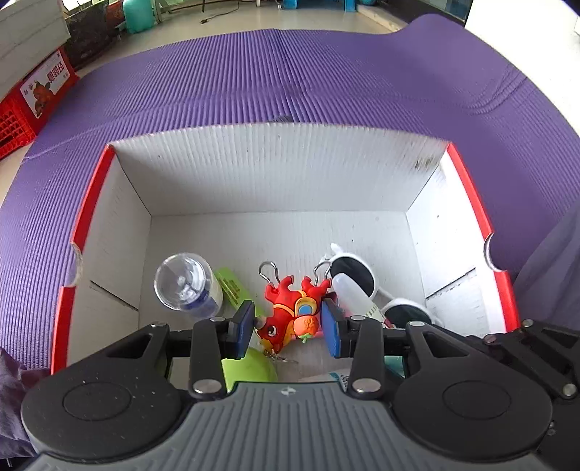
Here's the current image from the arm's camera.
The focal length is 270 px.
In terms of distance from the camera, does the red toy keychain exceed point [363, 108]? no
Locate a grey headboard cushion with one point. I'd need a view that shows the grey headboard cushion, and this one doesn't.
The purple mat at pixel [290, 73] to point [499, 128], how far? about 0.443 m
